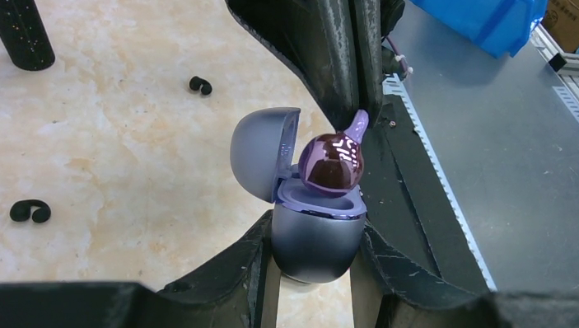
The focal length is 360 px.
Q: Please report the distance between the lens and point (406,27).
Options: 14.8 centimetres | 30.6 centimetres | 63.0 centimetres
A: 63.0 centimetres
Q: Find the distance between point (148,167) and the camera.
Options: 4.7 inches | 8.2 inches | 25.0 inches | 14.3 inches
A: 14.3 inches
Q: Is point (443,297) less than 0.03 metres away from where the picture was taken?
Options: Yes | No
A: No
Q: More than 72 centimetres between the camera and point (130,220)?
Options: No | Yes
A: No
